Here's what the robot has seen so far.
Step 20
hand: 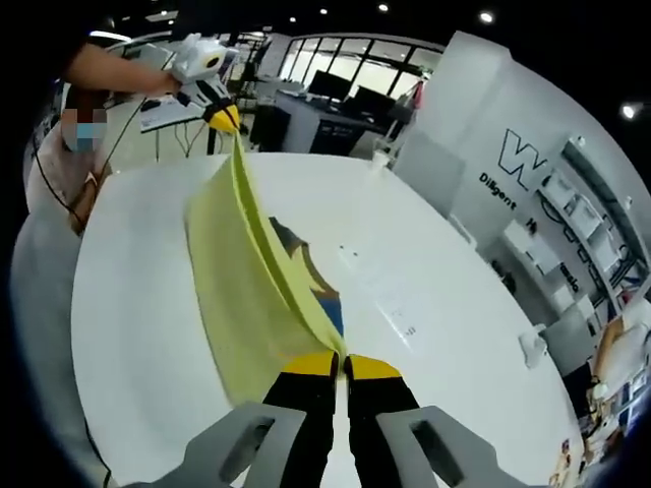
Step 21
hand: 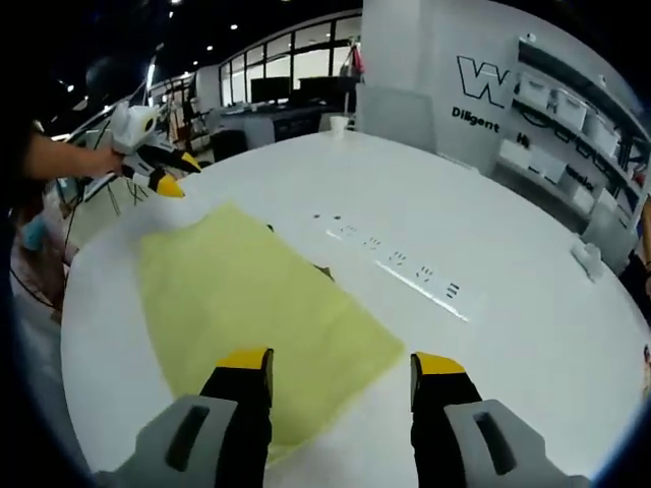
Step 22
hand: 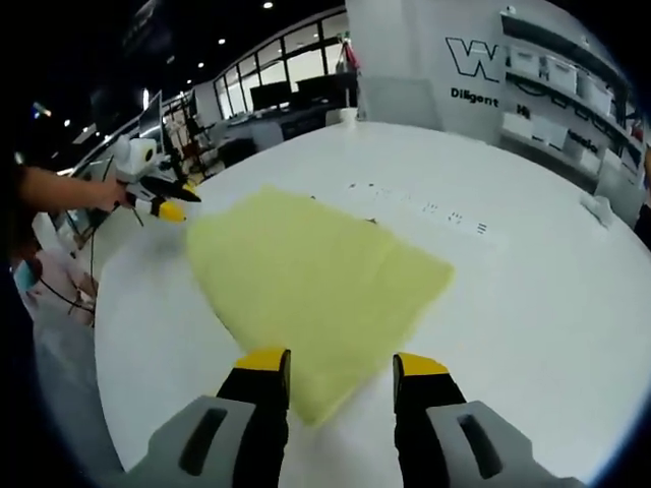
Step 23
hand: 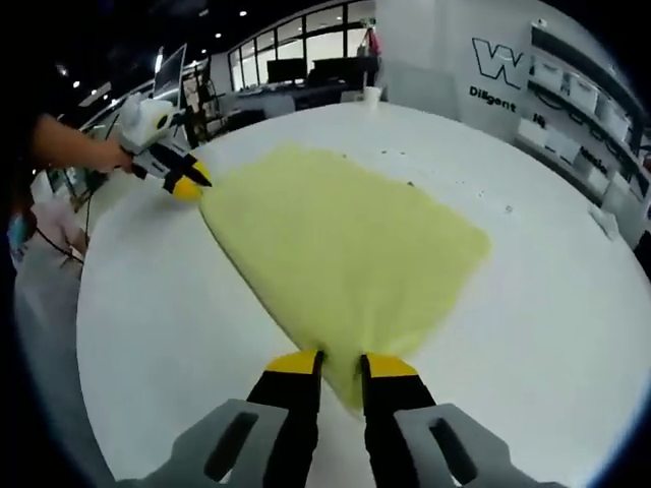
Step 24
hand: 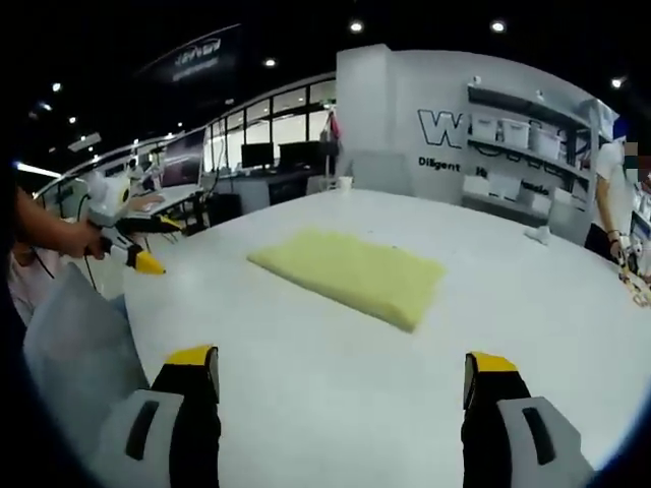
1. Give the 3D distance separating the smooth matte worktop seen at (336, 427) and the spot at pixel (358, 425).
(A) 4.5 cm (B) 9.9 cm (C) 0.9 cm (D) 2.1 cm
(D) 2.1 cm
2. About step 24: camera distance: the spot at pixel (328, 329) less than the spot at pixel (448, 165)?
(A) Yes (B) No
(A) Yes
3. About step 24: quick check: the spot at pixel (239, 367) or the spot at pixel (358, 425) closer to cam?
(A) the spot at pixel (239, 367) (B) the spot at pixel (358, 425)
(B) the spot at pixel (358, 425)
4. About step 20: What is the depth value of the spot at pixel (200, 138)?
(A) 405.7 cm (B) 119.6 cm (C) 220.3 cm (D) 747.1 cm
(C) 220.3 cm
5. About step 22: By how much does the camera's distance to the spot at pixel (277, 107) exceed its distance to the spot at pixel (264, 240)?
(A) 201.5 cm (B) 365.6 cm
(A) 201.5 cm
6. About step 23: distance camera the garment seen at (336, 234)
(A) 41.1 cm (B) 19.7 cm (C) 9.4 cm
(B) 19.7 cm
